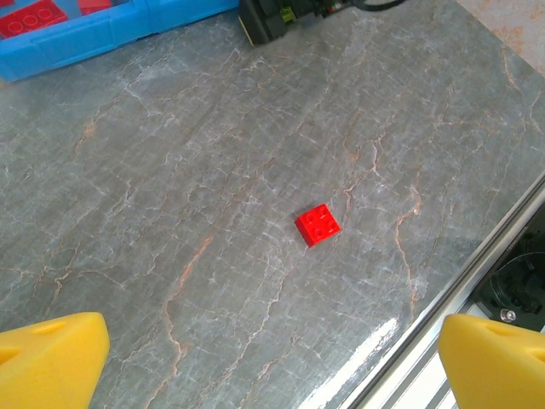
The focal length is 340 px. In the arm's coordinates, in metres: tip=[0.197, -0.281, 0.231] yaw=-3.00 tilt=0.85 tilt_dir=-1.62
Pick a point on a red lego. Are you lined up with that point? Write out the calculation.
Red lego: at (317, 225)
Going straight down, the gripper lands at: (222, 336)
Gap right in the picture ~ 0.086 m
Gap up in the picture ~ 0.101 m
Picture right, in the arm's axes = (cos(yaw), sin(yaw)) = (cos(-3.00), sin(-3.00)) = (-0.990, -0.141)
Picture up, in the arm's axes = (-sin(yaw), cos(yaw)) = (0.141, -0.990)
Move = gap right * picture right + gap up * picture up = 0.086 * (-0.990, -0.141) + 0.101 * (0.141, -0.990) = (-0.071, -0.112) m
Goal = tip + move = (0.197, -0.281) + (-0.071, -0.112) = (0.126, -0.393) m
Distance to move = sqrt((-0.071)**2 + (-0.112)**2) = 0.133 m
Lined up (within 0.02 m)? 0.133 >= 0.02, so no
